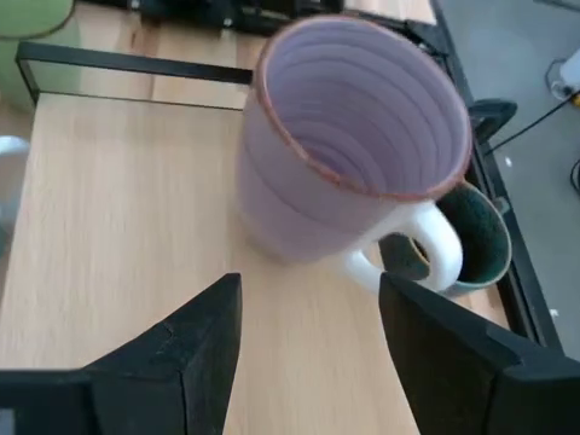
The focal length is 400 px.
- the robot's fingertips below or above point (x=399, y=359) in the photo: above
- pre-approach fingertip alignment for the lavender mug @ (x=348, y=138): 2.4 cm right and 2.5 cm up
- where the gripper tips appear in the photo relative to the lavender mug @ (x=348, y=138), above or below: below
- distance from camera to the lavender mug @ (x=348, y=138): 20.1 cm
